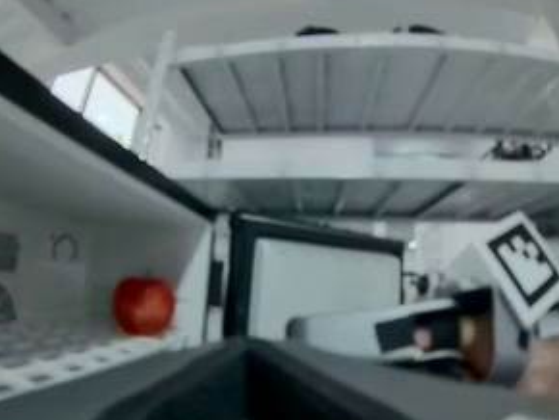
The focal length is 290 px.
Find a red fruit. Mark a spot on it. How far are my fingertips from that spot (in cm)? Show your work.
Where the fingertips would meet: pixel (261, 329), depth ≈ 11.0 cm
Red fruit: pixel (143, 305), depth ≈ 30.6 cm
Forward = object depth - fingertip depth = 30.6 - 11.0 = 19.6 cm
Right of the fingertips ≈ -11.8 cm
Down from the fingertips ≈ 7.0 cm
Straight-line distance = √(forward² + right² + down²) = √(19.6² + (-11.8)² + 7.0²) = 23.9 cm
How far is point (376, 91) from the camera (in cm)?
99.1
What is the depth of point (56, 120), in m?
0.15
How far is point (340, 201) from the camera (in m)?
0.96
